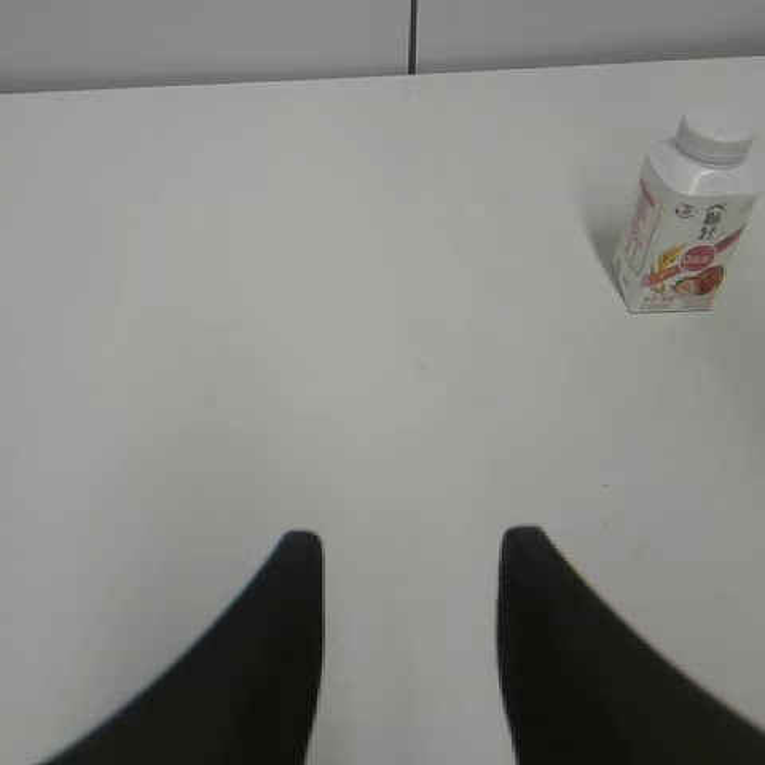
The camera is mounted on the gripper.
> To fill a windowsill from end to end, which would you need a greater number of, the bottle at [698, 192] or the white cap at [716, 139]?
the white cap
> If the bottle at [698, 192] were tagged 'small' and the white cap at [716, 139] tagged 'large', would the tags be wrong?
yes
